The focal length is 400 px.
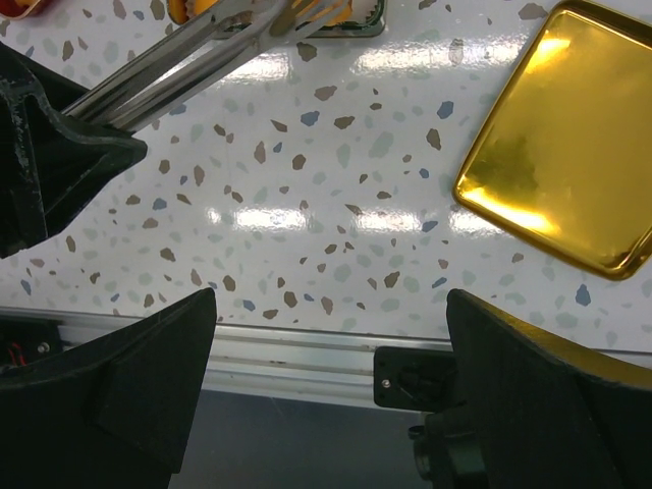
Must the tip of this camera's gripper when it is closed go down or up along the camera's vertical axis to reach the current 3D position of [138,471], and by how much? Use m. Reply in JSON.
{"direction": "down", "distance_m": 0.032}

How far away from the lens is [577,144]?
33.1 cm

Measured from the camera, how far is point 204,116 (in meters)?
0.39

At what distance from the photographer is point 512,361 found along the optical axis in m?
0.09

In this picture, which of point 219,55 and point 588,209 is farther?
point 588,209

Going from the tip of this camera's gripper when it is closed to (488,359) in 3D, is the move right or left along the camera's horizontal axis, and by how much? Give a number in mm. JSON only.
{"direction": "right", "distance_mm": 44}

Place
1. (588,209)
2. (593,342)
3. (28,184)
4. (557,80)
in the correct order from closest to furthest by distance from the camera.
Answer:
(28,184), (557,80), (588,209), (593,342)

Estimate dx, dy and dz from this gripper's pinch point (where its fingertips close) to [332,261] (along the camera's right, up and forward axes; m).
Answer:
(0.000, 0.007, 0.259)

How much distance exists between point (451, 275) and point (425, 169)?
4.14 inches

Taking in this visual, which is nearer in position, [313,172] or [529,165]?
[529,165]

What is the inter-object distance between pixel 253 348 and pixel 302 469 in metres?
0.17

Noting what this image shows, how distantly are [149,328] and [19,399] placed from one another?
46 mm

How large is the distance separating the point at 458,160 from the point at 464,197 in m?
0.03

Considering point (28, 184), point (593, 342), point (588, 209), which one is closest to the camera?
point (28, 184)

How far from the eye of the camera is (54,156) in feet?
0.59

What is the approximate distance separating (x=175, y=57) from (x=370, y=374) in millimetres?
351

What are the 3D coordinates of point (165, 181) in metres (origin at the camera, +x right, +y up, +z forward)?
(-0.177, 0.072, 0.420)

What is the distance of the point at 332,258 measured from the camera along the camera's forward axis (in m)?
0.41

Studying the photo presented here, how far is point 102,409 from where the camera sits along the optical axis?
76 mm

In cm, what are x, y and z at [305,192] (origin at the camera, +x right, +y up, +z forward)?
(-2.8, 5.7, 39.2)

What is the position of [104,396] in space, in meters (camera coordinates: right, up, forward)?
(-0.045, -0.028, 0.077)

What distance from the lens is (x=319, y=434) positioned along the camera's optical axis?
18.61 inches

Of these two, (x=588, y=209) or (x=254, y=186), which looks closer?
(x=588, y=209)

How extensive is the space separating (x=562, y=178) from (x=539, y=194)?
2.2cm

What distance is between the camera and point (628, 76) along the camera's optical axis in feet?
1.02

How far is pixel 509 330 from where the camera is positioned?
0.10m

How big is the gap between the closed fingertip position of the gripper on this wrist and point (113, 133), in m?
0.15
